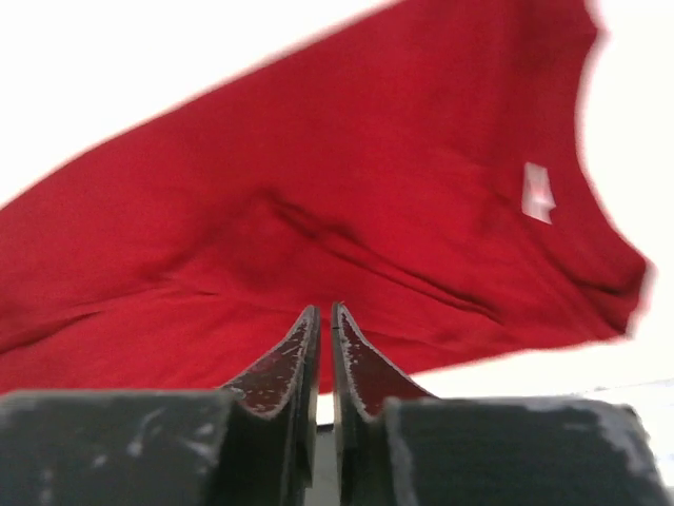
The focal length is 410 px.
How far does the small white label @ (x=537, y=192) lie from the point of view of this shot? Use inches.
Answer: 9.4 in.
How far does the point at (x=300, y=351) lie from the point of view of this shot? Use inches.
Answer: 3.9 in.
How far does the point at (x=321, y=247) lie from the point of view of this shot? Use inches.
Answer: 10.9 in.
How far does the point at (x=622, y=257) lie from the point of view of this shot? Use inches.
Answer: 9.7 in.
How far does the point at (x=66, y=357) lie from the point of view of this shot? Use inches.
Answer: 14.7 in.
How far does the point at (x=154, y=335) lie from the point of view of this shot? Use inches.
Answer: 13.4 in.
